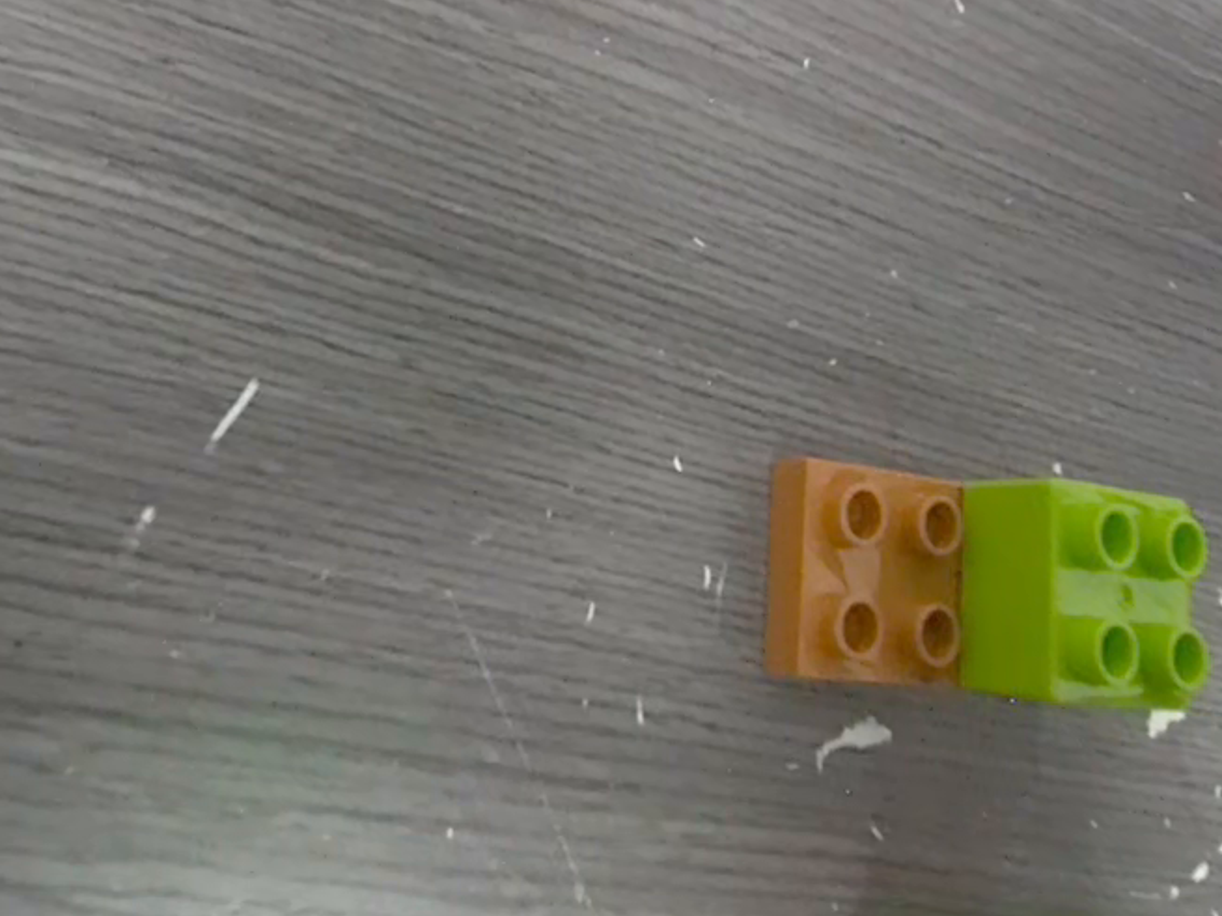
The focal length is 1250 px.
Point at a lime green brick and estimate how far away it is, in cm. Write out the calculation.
Location: (1077, 564)
Edge pixels: (963, 592), (1190, 597)
Size in pixels = sqrt((1190 - 963)**2 + (597 - 592)**2) = 227 px
Physical size ~ 3.7 cm
Distance from the camera = focal length * physical size / size in pixels = 1250 * 3.7 / 227 = 20.4 cm
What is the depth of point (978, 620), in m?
0.201
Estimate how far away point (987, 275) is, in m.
0.233
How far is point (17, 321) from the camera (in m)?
0.155
